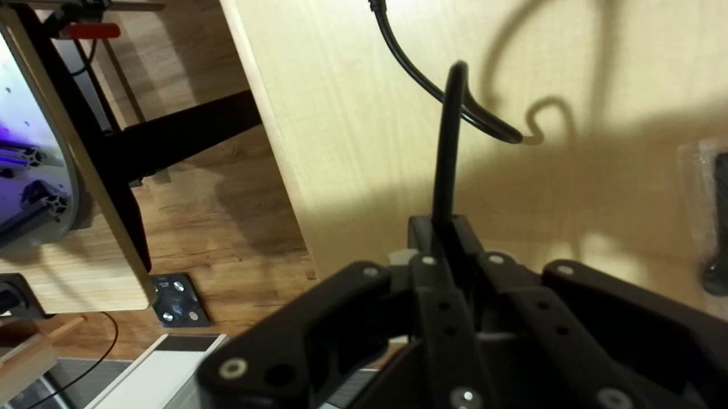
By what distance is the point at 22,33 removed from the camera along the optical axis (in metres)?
0.475

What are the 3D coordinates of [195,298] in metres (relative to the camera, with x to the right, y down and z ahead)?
(-0.742, 0.403, 1.810)

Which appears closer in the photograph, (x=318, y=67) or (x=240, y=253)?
(x=318, y=67)

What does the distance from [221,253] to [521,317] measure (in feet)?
5.583

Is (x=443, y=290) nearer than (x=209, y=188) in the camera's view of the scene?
Yes

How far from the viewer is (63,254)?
0.588 m

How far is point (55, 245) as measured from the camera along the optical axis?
1.922 feet

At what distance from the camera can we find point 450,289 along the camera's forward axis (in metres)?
0.106

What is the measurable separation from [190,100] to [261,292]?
78.3cm

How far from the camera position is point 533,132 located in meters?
0.376

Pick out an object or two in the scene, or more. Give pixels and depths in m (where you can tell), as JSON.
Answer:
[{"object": "cable", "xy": [447, 159]}, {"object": "table", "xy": [335, 142], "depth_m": 0.441}]

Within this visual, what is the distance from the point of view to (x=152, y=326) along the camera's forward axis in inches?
79.84

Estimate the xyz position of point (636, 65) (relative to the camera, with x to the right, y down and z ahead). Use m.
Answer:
(0.214, -0.111, 0.331)

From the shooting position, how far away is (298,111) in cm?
43.9

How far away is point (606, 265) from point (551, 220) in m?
0.070

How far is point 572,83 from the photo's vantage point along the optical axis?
0.350 metres

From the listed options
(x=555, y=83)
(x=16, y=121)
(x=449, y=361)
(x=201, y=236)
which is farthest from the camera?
(x=201, y=236)

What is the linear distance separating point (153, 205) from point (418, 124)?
1.555m
